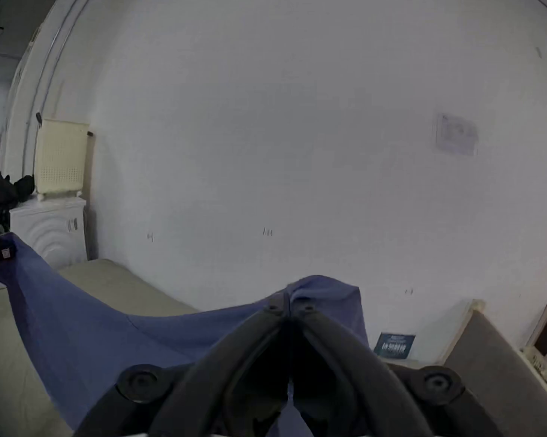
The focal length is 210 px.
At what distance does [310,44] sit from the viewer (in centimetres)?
64.8

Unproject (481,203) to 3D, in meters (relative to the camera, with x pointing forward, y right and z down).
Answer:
(0.629, 0.911, -0.046)

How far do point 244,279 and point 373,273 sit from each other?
1.721 feet

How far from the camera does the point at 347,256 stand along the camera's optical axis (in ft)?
2.552

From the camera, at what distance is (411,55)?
576 mm

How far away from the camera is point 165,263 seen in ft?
3.040

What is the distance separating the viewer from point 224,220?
836 millimetres

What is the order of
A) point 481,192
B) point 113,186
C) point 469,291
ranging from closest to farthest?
1. point 481,192
2. point 469,291
3. point 113,186

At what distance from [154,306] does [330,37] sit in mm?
1440

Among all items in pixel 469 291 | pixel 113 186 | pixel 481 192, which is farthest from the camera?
pixel 113 186

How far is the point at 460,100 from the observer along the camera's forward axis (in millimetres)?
569

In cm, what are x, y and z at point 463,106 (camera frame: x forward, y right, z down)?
(57.2, 80.5, -47.1)

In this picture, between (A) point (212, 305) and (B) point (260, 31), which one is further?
(A) point (212, 305)

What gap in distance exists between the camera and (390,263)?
0.750 meters

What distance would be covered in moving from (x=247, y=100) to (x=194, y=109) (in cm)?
23.6

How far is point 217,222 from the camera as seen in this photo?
2.766 feet

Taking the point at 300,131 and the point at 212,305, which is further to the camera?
the point at 212,305

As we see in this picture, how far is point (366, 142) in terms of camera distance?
69.0 centimetres

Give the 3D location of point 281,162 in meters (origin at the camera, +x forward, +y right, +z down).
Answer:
(0.759, 0.028, -0.206)

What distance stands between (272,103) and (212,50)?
1.314 ft

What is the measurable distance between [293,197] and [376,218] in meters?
0.323

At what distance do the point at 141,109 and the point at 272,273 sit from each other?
3.222 ft
